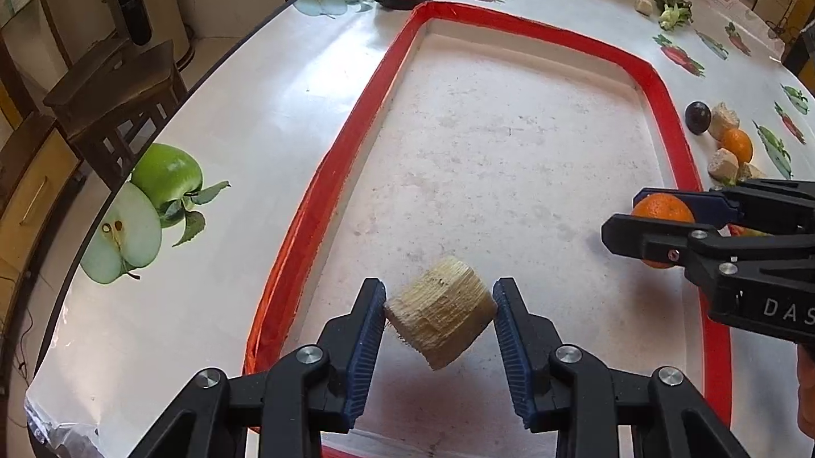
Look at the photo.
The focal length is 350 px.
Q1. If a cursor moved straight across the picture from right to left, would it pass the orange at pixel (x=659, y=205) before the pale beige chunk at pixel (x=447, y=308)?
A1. yes

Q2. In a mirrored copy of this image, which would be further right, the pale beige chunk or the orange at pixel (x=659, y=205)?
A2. the pale beige chunk

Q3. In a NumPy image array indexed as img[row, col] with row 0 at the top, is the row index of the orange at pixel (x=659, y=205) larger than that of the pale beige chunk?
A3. no

